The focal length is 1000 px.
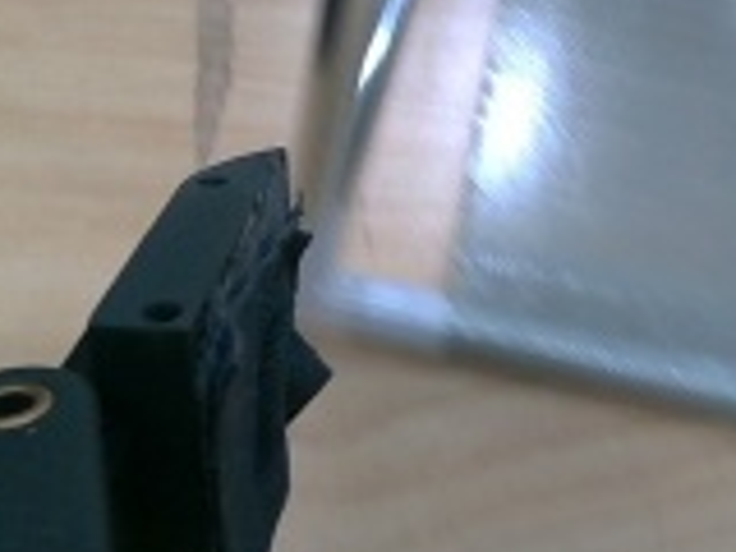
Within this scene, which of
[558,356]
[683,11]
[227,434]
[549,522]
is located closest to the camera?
[227,434]

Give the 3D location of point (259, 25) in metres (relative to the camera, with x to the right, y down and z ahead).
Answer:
(-0.027, -0.065, 0.255)

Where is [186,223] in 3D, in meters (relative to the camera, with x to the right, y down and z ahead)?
(-0.016, -0.005, 0.089)

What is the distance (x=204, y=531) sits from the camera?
0.078 m

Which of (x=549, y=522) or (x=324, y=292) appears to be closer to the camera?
(x=549, y=522)

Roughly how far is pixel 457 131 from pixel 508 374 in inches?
2.85

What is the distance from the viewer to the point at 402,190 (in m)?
0.220

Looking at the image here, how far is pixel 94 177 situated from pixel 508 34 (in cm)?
12.3

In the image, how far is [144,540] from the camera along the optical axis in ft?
0.258

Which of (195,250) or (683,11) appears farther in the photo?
(683,11)

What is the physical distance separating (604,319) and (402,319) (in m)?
0.042

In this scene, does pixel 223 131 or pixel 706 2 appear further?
pixel 706 2

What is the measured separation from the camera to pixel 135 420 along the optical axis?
0.075 m

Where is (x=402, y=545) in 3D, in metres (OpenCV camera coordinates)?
(0.006, 0.043, 0.162)

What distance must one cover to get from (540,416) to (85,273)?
3.50 inches

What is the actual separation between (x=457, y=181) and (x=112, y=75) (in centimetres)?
8.3

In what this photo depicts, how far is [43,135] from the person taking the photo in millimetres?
214

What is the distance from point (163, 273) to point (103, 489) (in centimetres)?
2.2

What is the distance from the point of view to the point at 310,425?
6.89 inches

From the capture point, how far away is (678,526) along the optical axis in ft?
0.563

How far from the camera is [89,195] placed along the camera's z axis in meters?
0.205

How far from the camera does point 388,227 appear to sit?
212mm

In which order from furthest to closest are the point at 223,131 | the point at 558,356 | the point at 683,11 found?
the point at 683,11 → the point at 223,131 → the point at 558,356
